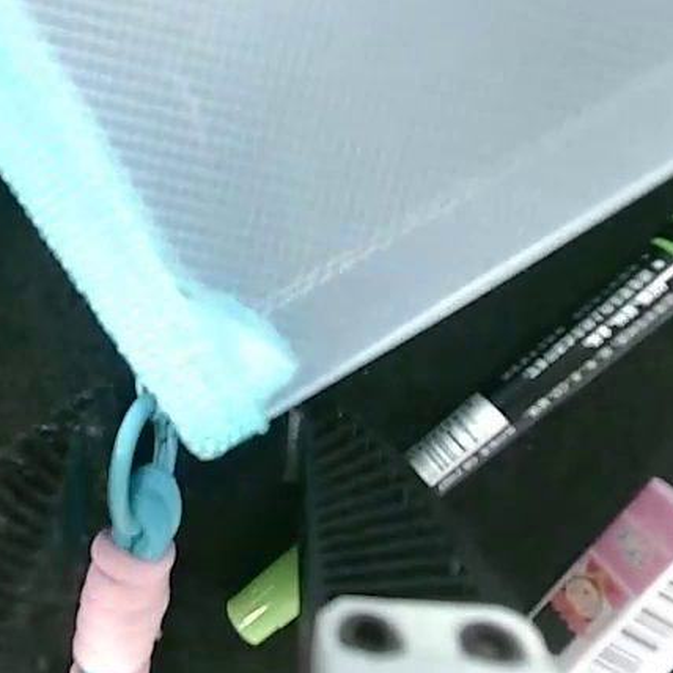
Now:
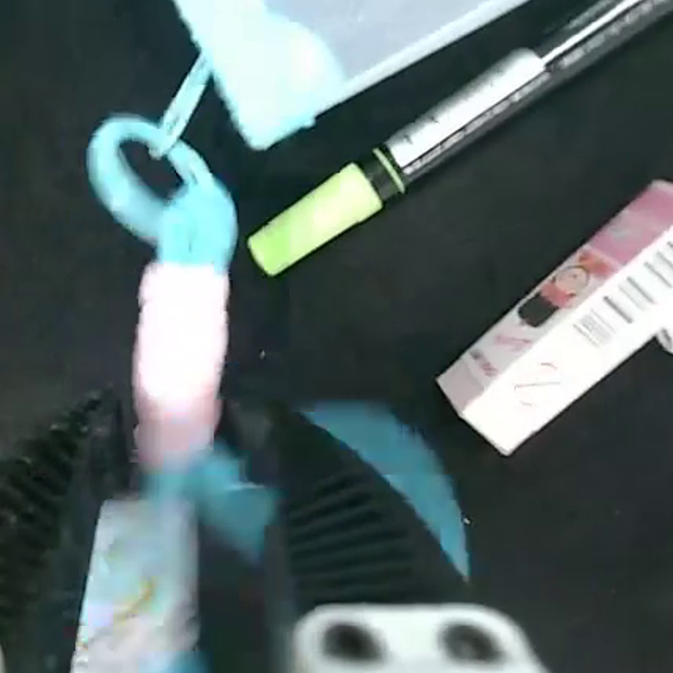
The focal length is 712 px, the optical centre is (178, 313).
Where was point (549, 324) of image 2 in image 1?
[570, 655]
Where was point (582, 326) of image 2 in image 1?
[605, 660]
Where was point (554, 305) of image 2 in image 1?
[571, 629]
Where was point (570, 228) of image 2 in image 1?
[573, 536]
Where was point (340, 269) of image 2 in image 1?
hidden
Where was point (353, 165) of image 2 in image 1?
hidden
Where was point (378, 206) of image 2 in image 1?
hidden
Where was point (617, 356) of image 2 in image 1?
out of view
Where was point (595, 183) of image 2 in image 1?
[589, 491]
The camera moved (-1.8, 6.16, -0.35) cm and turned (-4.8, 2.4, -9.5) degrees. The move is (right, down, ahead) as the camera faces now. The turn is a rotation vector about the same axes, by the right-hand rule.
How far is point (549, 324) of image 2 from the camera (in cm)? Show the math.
Same point in image 1: (570, 655)
Lens distortion: small
Without the rotation = (570, 655) rotated by (4.8, -2.4, 9.5) degrees = (465, 632)
Parallax in y = 632 - 324 = 308 px
Pixels from centre = 632 - 313 = 319 px
Depth = (focal length * move down - pixels from centre * move ahead) / parallax = (712 * 6.16 - 319 * (-0.35)) / 308 = (4385.92 - (-111.65)) / 308 = 4497.57 / 308 = 14.6 cm
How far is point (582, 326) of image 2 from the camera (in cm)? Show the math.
Same point in image 1: (605, 660)
Lens distortion: small
Without the rotation = (605, 660) rotated by (4.8, -2.4, 9.5) degrees = (496, 641)
Parallax in y = 641 - 326 = 315 px
Pixels from centre = 641 - 313 = 328 px
Depth = (focal length * move down - pixels from centre * move ahead) / parallax = (712 * 6.16 - 328 * (-0.35)) / 315 = (4385.92 - (-114.8)) / 315 = 4500.72 / 315 = 14.3 cm
